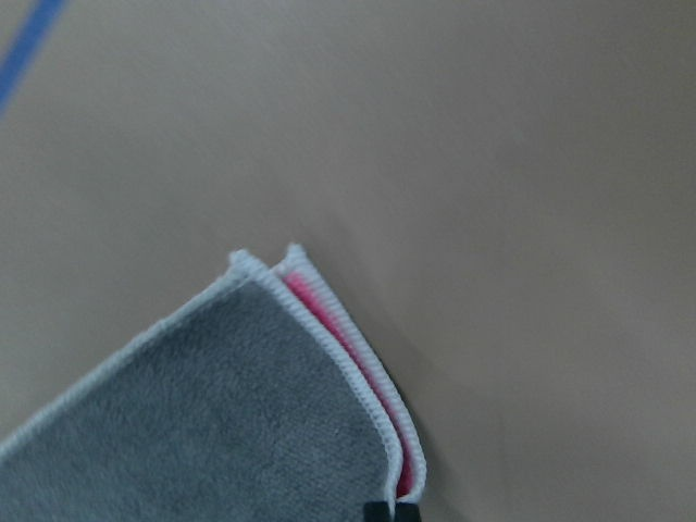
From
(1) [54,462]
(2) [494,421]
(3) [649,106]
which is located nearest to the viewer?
(3) [649,106]

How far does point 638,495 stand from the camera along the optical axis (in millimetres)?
177

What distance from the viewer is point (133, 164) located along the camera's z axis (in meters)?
0.186

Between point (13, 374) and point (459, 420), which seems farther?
point (13, 374)

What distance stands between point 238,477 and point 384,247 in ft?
0.344

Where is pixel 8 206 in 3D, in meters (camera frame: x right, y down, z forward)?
(-0.134, -0.021, 0.196)

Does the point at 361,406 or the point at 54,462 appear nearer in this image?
the point at 361,406

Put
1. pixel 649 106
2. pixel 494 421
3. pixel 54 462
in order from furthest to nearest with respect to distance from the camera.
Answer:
pixel 54 462 → pixel 494 421 → pixel 649 106

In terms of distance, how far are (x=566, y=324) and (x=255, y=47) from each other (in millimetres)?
143

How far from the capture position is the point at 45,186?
0.193 m

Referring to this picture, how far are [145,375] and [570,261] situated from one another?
0.529ft

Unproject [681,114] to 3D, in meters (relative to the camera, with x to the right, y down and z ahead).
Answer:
(0.104, -0.045, 0.156)

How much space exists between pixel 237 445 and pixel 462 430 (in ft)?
0.278

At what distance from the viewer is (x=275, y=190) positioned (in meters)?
0.180

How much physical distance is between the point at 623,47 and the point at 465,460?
0.149m

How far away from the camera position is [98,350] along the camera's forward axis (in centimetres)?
20.0

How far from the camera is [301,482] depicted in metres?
0.188

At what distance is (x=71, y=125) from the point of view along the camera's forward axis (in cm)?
18.7

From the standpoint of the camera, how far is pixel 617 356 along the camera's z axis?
0.559ft

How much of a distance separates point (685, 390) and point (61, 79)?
0.247 meters

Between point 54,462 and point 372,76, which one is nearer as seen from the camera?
point 372,76

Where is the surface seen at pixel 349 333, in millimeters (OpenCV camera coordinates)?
(0, 27, 180)

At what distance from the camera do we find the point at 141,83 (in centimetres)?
18.1
